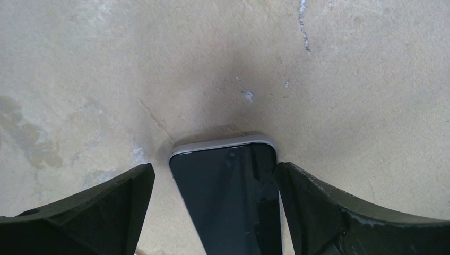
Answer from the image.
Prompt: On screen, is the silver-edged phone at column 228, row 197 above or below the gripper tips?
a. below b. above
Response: a

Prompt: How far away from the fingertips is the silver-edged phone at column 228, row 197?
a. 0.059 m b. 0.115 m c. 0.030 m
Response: c

